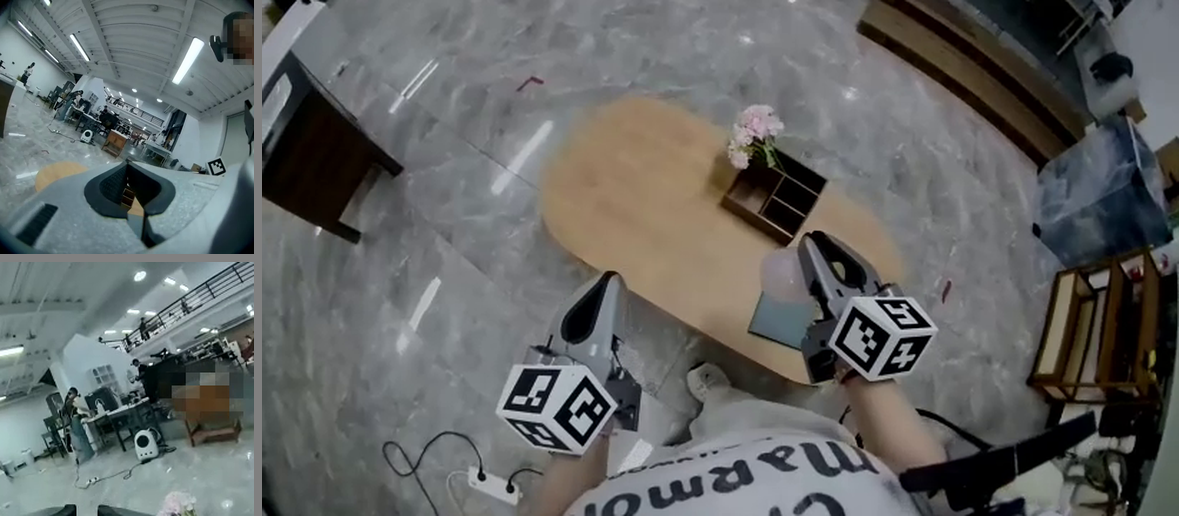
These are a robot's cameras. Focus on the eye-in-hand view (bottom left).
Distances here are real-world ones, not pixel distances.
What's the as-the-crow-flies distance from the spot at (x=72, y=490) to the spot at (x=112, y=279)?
About 3.36 m
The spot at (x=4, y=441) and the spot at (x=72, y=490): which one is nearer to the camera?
The spot at (x=72, y=490)
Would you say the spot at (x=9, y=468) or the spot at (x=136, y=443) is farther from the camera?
The spot at (x=9, y=468)
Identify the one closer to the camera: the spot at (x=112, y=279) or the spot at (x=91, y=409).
The spot at (x=112, y=279)
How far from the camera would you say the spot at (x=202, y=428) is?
About 2.48 m
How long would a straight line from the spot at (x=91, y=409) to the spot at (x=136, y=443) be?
About 2.09 m
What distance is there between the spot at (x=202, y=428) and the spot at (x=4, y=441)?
About 5.17 m
